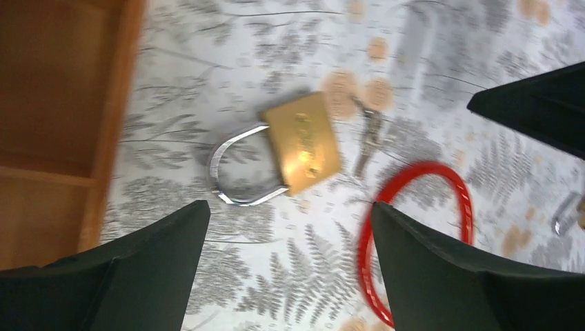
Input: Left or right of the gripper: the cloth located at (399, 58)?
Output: Right
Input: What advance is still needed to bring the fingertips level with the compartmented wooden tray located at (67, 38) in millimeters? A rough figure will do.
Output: About 69 mm
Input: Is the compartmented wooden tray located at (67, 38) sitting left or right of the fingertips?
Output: Left
